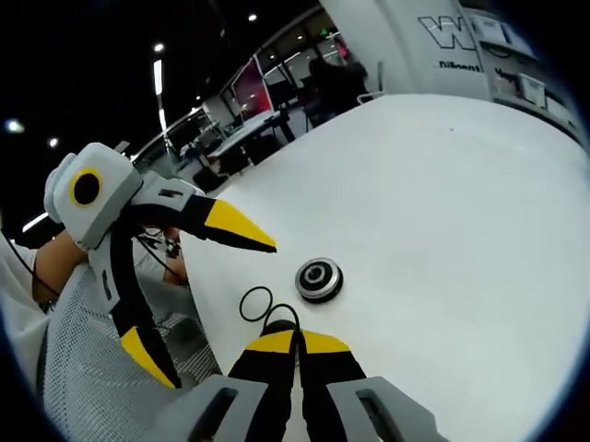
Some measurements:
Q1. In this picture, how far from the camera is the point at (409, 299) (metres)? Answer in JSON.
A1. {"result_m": 0.136}

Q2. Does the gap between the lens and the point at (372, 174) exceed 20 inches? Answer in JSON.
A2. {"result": false}

